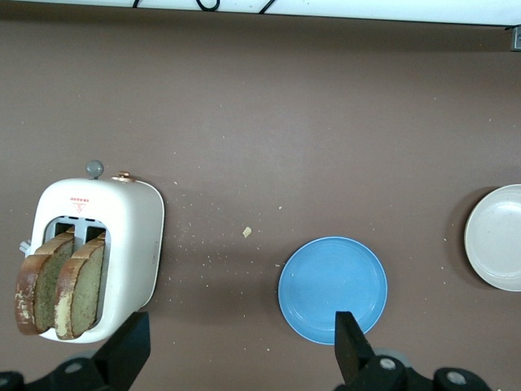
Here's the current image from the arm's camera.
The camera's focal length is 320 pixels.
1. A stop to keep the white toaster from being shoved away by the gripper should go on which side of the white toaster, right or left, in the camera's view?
left
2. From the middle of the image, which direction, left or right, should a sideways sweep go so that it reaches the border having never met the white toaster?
right
